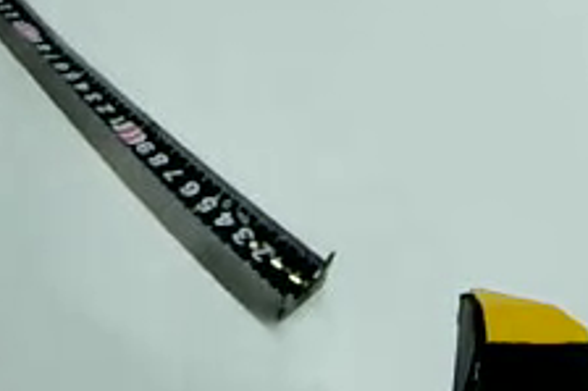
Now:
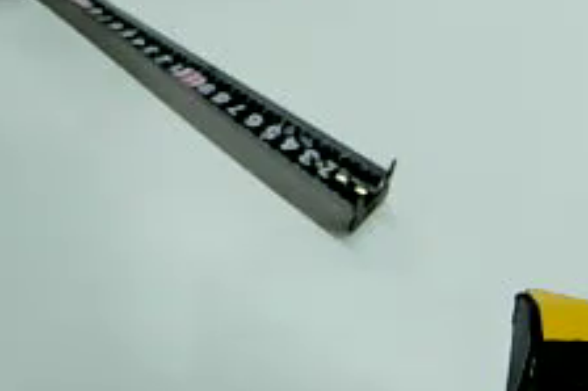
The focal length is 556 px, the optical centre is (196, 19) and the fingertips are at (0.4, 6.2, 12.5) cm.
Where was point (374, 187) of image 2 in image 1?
[309, 277]
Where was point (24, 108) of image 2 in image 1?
out of view
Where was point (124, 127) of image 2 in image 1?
[61, 176]
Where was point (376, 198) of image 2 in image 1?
[310, 288]
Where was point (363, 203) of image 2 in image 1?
[294, 295]
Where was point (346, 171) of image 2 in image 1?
[281, 256]
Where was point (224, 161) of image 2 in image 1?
[156, 229]
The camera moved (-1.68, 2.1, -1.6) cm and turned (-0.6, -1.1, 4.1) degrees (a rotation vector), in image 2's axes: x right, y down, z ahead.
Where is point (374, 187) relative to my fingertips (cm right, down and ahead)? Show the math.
In image 1: (309, 277)
Lens distortion: too large to triangulate
Depth by eye ≈ 18.8 cm
Right of the camera ≈ 6.4 cm
Down from the camera ≈ 6.1 cm
From the fingertips = (right, down, depth) − fingertips = (6.4, 6.1, 18.8) − (0.4, 6.2, 12.5) = (6.0, -0.1, 6.3) cm
Is that point where the fingertips would close? no
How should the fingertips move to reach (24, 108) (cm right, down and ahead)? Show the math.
In image 1: out of view, so can't triangulate
Depth by eye ≈ 24.4 cm
Right of the camera ≈ -7.9 cm
Down from the camera ≈ 4.1 cm
From the fingertips = (right, down, depth) − fingertips = (-7.9, 4.1, 24.4) − (0.4, 6.2, 12.5) = (-8.3, -2.1, 11.9) cm
Is that point where the fingertips would close? no
